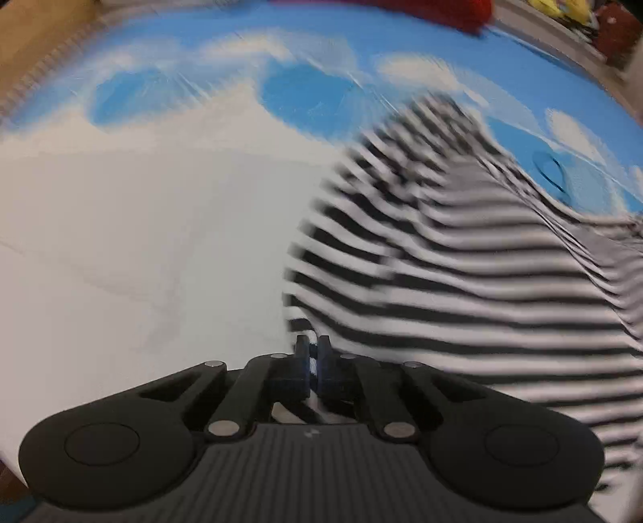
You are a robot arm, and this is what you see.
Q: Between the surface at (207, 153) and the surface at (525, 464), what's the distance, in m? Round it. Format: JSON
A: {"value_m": 0.28}
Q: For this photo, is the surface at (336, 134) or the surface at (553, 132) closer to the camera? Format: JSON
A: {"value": "surface at (336, 134)"}
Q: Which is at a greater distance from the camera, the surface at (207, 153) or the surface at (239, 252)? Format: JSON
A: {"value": "surface at (207, 153)"}
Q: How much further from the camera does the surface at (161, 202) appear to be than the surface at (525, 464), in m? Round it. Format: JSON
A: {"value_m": 0.18}
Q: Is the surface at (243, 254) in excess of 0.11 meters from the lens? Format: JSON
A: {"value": true}
